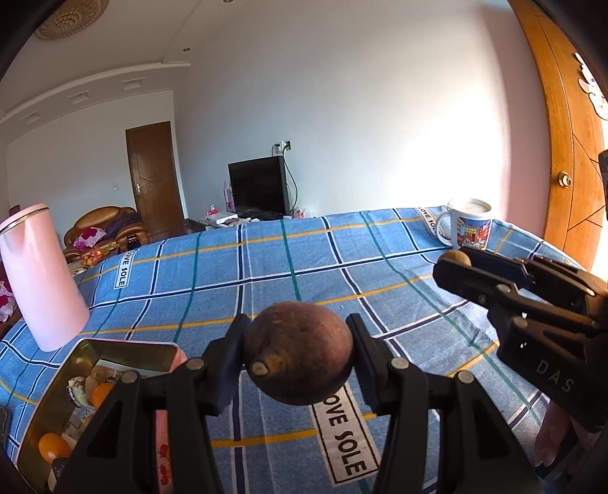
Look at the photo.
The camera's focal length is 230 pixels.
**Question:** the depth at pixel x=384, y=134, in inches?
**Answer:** 41.7 inches

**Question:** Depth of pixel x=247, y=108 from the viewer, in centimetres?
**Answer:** 179.1 centimetres

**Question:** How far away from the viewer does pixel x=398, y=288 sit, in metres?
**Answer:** 0.294 metres

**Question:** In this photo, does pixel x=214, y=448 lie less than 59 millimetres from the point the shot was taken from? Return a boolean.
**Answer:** false

